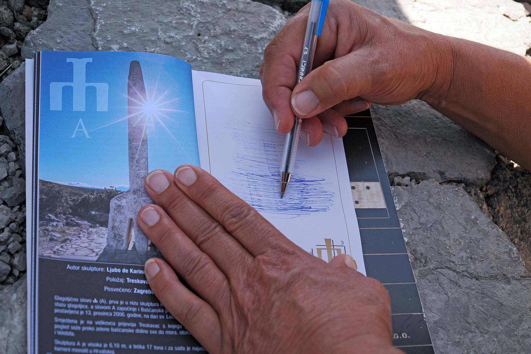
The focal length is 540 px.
camera-to-white page at (259,164) distance:
32.5 cm
camera range to the limestone rock at (429,145):
36.9 cm
pixel (528,217) or the transparent pen barrel at (291,147) in front:
The transparent pen barrel at (291,147)
